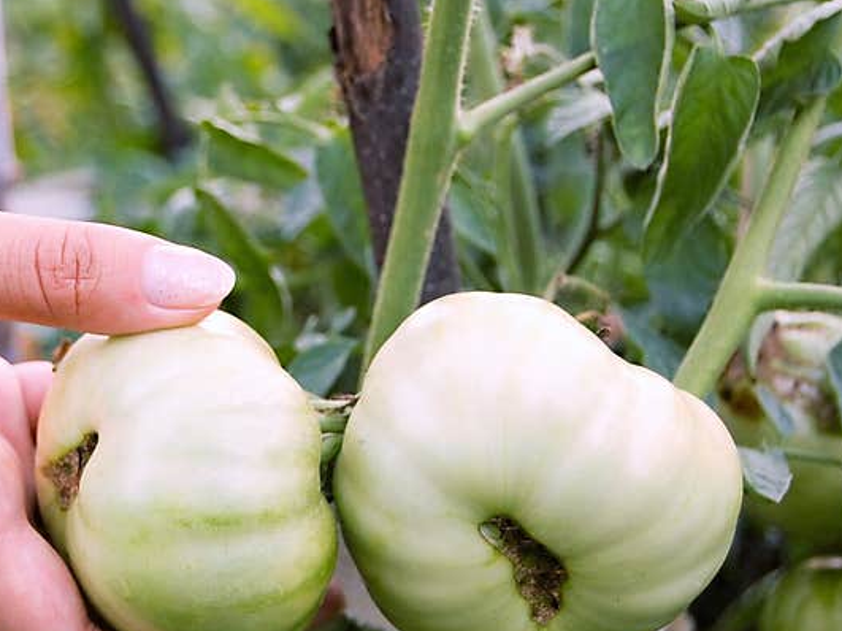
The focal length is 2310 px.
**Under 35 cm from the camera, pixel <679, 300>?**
No

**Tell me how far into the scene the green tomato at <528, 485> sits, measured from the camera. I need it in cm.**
Close to 47.4 cm.

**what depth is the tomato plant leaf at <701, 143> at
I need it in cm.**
It's roughly 52.4 cm from the lens.

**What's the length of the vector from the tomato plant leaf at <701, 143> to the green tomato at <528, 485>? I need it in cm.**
approx 10.3 cm

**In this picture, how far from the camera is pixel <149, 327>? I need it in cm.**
50.5 cm.

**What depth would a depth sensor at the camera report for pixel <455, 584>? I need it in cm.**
Depth: 48.6 cm.

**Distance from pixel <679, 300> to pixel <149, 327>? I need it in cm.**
Around 16.3 cm, point to point.

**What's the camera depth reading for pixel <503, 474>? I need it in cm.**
It's about 47.3 cm away.

